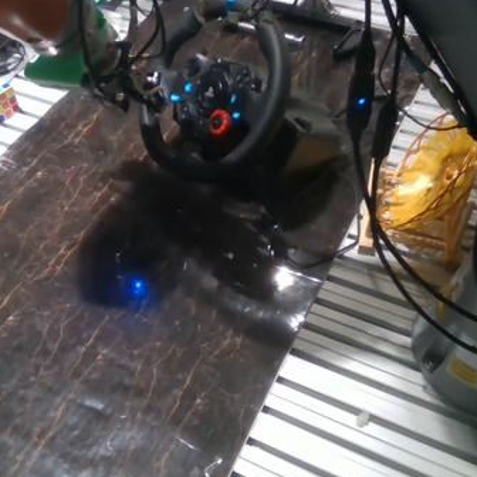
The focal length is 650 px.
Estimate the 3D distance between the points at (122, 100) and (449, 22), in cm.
61.8
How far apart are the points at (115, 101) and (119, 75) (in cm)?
12.4
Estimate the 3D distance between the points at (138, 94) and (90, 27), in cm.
19.0
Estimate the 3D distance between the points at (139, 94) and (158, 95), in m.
0.04
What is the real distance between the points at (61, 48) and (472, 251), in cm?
51.3
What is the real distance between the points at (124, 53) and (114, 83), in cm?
4.2
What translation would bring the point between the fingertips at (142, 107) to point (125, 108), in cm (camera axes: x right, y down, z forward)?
-2.7, 0.2, 0.3
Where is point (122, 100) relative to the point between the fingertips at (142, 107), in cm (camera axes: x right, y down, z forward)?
-3.0, -0.9, -1.0
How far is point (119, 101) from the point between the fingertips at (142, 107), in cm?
3.7
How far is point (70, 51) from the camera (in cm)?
76.9
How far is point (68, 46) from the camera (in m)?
0.76
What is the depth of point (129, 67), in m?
0.89
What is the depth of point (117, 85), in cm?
88.0
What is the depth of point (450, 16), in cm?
47.4
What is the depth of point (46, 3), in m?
0.67
